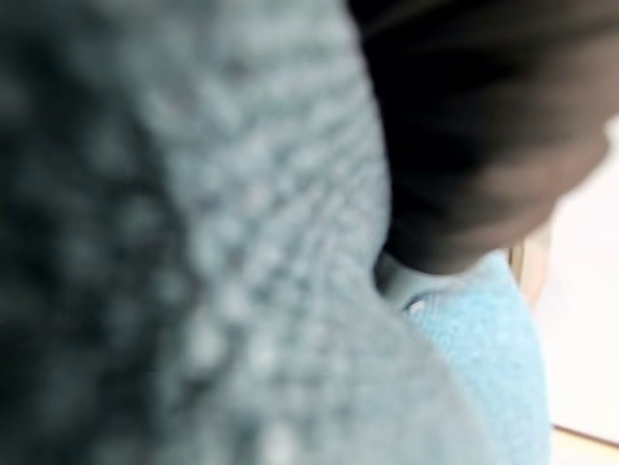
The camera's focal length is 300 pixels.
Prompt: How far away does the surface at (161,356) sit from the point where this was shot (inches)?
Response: 1.6in or so.

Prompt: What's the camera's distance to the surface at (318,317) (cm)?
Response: Maybe 4.0cm.

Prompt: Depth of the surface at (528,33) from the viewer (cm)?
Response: Estimated at 3.8cm.

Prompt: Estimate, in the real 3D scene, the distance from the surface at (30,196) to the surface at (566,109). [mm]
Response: It comes to 67mm.

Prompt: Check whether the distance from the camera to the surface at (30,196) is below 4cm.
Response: Yes.

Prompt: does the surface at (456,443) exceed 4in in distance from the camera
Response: No.

